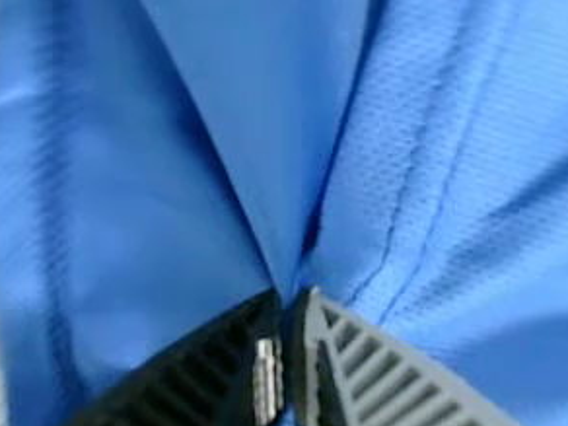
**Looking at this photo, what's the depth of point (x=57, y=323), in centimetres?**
Approx. 15.7 centimeters.

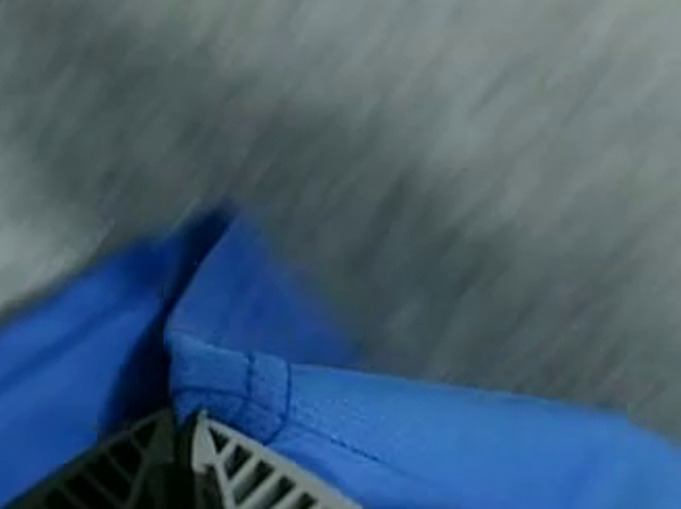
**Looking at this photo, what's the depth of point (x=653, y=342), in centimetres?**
Approx. 28.4 centimeters.

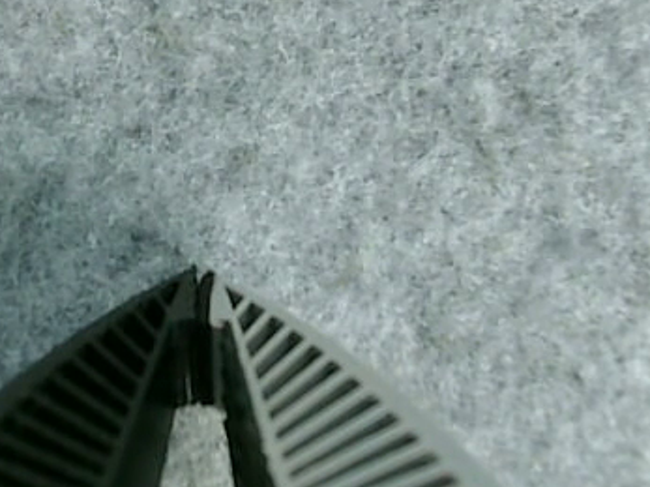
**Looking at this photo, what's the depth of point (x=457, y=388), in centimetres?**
Approx. 16.1 centimeters.

